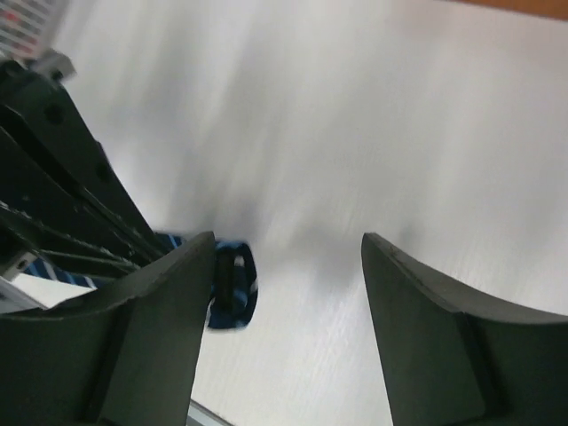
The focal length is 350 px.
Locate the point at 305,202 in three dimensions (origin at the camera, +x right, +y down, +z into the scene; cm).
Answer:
(1.6, -0.9, 27.7)

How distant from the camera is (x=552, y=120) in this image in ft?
0.757

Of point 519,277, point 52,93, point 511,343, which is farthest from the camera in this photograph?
point 519,277

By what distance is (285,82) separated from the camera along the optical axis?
297mm

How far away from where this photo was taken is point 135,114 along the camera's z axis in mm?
346

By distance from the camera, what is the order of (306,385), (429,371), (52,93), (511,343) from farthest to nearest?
1. (306,385)
2. (52,93)
3. (429,371)
4. (511,343)

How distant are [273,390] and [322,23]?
299 millimetres

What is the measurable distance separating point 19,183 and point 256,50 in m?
0.230

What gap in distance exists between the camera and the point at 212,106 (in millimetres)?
317

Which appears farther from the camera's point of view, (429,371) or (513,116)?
(513,116)

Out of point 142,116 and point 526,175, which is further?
point 142,116

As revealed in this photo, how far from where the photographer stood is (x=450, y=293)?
0.089 m

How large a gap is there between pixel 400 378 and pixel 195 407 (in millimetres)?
239

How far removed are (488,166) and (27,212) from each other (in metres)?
0.262

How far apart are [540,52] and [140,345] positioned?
293 mm

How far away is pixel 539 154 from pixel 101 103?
387mm

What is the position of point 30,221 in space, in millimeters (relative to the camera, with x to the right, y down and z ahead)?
(-105, 3, 146)

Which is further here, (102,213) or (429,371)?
(102,213)

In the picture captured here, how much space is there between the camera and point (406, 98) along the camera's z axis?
10.35 inches

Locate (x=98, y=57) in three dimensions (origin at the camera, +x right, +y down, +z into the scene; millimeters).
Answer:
(-196, -165, 372)

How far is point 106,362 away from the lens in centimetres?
6.9

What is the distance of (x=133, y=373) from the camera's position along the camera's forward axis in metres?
0.079

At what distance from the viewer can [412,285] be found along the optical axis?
0.097 metres
